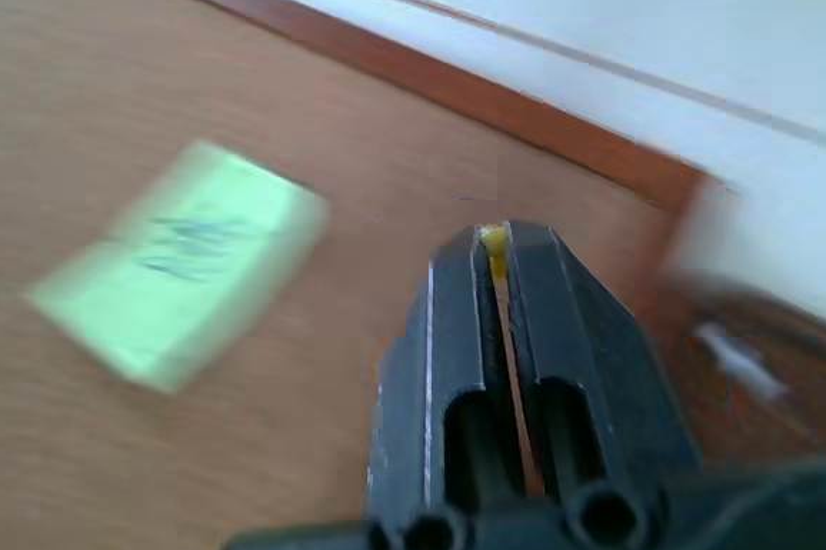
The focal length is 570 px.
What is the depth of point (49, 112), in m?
0.223
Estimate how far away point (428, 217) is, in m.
0.183
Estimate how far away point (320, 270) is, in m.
0.178
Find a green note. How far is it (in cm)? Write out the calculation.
Position in the image: (189, 266)
Opposite edges: (93, 350), (282, 179)
Span in pixels = √((282 - 93)² + (350 - 179)²) = 255 px
True span ≈ 7.9 cm
Depth = focal length · true span / span in pixels = 570 · 7.9 / 255 = 17.7 cm
